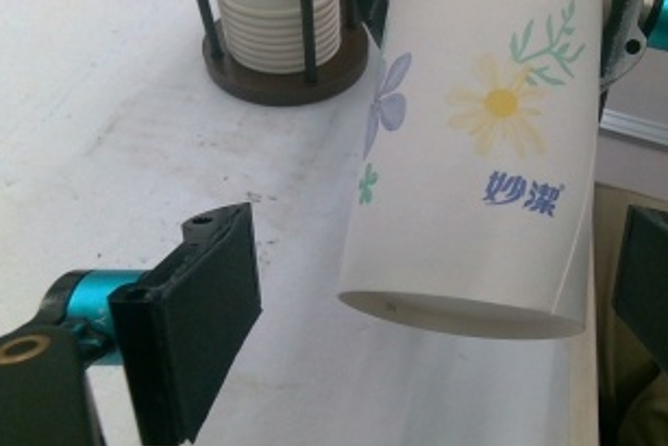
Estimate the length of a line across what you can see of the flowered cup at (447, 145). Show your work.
Real size ≈ 4.6 cm
Edges: (366, 140), (592, 154)
Apparent size = √((592 − 366)² + (154 − 140)²) = 226 px
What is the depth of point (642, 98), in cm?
120.1
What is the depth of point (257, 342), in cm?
20.0
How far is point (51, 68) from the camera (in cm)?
29.9
